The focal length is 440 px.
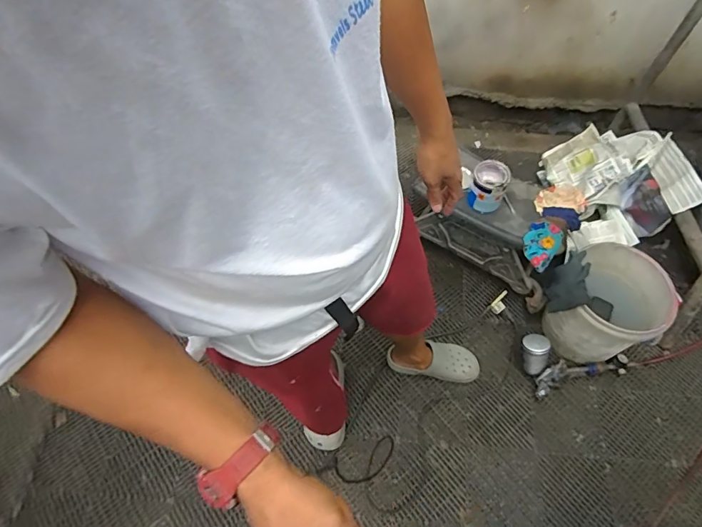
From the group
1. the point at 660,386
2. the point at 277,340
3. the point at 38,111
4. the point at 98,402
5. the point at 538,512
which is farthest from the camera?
the point at 660,386

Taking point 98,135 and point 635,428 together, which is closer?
point 98,135

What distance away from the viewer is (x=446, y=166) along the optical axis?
62.3 cm

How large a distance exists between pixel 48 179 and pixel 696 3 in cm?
200.9

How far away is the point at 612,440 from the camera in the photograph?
1216 mm

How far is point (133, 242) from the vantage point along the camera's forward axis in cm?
29.6

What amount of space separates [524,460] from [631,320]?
500mm

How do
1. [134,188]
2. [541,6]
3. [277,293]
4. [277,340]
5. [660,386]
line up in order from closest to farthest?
[134,188]
[277,293]
[277,340]
[660,386]
[541,6]

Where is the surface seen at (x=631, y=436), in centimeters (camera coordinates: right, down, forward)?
(82.7, 51.1, 121.7)

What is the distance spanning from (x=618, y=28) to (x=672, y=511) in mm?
1688

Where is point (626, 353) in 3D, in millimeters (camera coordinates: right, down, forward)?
(884, 289, 1322)

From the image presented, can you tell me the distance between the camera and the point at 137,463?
1.256 metres

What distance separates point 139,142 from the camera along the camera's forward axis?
0.781 ft

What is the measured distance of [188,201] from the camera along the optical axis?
0.285 meters

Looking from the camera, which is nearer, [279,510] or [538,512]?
[279,510]

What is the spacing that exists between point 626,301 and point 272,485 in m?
1.150

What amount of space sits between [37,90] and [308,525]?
0.345 meters

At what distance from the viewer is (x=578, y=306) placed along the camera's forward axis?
1.124 metres

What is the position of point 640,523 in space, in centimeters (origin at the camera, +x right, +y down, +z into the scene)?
(77.3, 69.5, 109.9)

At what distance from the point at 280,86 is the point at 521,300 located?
4.395 ft

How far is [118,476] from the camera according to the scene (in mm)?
1245

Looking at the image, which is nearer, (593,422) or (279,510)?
(279,510)

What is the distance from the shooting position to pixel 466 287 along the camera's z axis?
4.918 feet
